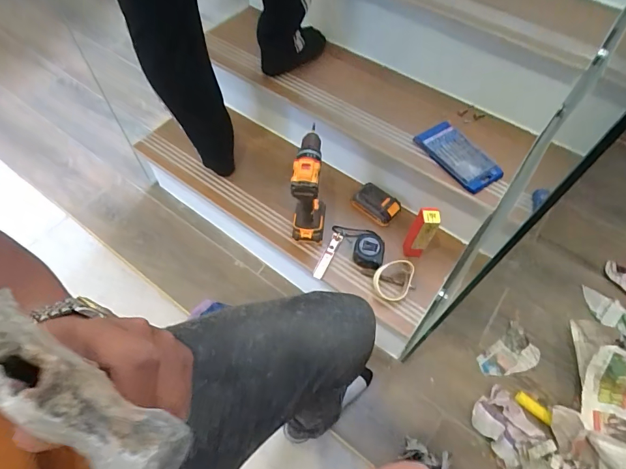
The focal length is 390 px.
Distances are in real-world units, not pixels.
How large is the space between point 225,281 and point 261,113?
47.5 centimetres

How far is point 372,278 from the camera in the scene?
912mm

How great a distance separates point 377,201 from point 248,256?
1.366 ft

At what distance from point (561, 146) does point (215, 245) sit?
927 mm

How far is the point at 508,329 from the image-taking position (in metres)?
1.074

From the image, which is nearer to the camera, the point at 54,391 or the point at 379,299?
the point at 54,391

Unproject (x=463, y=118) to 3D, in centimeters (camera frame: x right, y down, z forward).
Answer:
(36.7, -28.4, 95.8)

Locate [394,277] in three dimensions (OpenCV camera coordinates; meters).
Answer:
(0.192, 0.101, 0.927)

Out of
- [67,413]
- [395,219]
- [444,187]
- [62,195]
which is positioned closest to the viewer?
[67,413]

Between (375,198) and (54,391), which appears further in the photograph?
(375,198)

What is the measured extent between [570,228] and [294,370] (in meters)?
1.270

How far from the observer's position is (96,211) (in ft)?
3.905

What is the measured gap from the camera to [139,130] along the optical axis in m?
1.396

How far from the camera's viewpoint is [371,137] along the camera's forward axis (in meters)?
0.900

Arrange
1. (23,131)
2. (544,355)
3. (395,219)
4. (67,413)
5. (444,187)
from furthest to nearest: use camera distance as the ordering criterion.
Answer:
(23,131) → (544,355) → (395,219) → (444,187) → (67,413)

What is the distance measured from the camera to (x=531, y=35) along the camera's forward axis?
2.807ft

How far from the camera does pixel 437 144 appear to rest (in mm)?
873

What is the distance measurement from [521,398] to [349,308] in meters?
0.690

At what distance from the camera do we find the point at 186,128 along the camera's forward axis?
91.2 centimetres

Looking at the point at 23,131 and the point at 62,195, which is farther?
the point at 23,131

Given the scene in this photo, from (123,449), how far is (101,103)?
5.140ft

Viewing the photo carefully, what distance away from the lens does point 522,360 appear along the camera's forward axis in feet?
3.329

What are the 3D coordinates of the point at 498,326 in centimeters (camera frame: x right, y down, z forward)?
(51.7, 25.7, 109.1)
